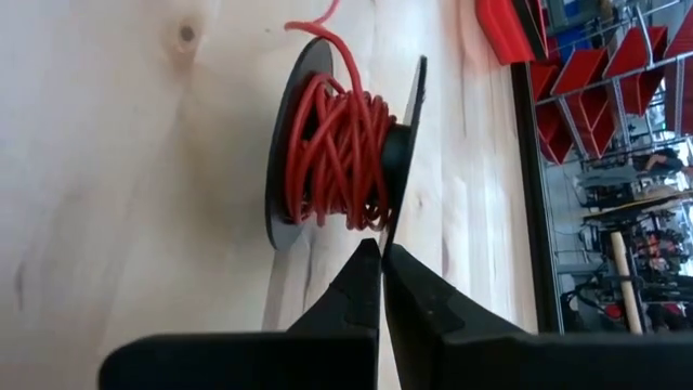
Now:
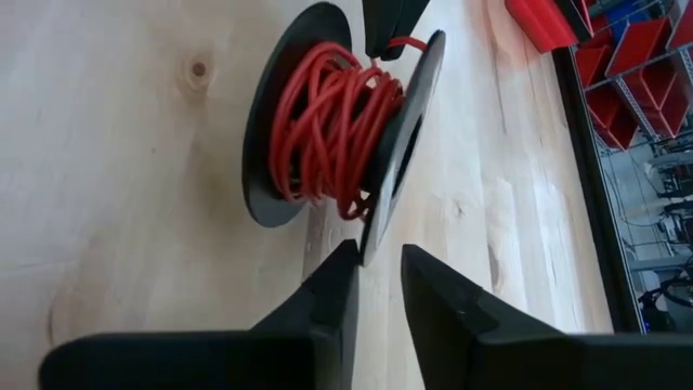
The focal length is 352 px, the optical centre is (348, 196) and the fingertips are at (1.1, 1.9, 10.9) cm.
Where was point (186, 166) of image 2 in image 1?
[170, 135]
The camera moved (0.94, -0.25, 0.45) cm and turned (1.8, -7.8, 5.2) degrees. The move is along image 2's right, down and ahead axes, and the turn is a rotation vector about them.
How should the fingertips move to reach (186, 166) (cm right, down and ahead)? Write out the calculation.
In image 1: (170, 135)
Lens distortion: small
Corrected for the turn = (170, 135) rotated by (-1.8, 7.8, -5.2) degrees = (223, 163)
Disparity in x = 223 - 186 = 37 px
Pixels from centre = 223 - 348 = -125 px
Depth = (focal length × move right - pixels from centre × move ahead) / disparity = (352 × 0.94 - (-125) × 0.45) / 37 = (330.88 - (-56.25)) / 37 = 387.13 / 37 = 10.5 cm
Right of the camera = (x - centre x) × depth / focal length = (186 - 348) × 10.5 / 352 = -4.8 cm
Down from the camera = (y - centre y) × depth / focal length = (166 - 196) × 10.5 / 352 = -0.9 cm
Offset = (right, down, depth) - fingertips = (-4.8, -0.9, 10.5) - (1.1, 1.9, 10.9) = (-5.9, -2.8, -0.4) cm
Between the fingers? no
